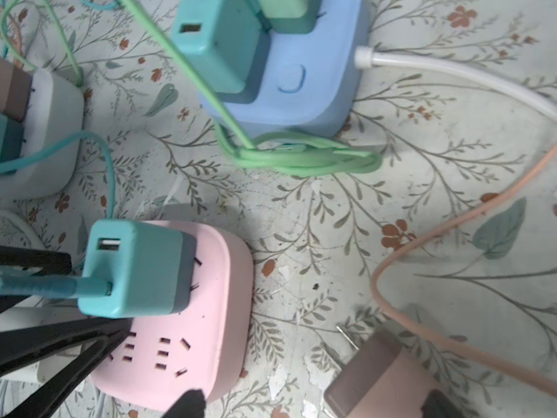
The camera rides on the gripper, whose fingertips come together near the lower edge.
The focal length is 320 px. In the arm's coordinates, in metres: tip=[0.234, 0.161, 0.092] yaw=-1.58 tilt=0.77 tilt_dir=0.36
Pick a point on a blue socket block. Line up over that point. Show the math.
Blue socket block: pixel (308, 87)
Where the gripper would land: (352, 372)
Gap right in the image ≈ -0.017 m
Gap up in the image ≈ 0.137 m
Image right, in the arm's axes = (cos(yaw), sin(yaw)) = (cos(-1.58), sin(-1.58)) = (-0.009, -1.000)
Image up, in the arm's axes = (-sin(yaw), cos(yaw)) = (1.000, -0.009)
Move = gap right × image right + gap up × image up = -0.017 × (-0.009, -1.000) + 0.137 × (1.000, -0.009) = (0.137, 0.016) m
Target = tip + move = (0.234, 0.161) + (0.137, 0.016) = (0.371, 0.177) m
Length of the move = √(0.137² + 0.016²) = 0.138 m
Lined up to begin with (within 0.02 m)? 0.138 ≥ 0.02, so no
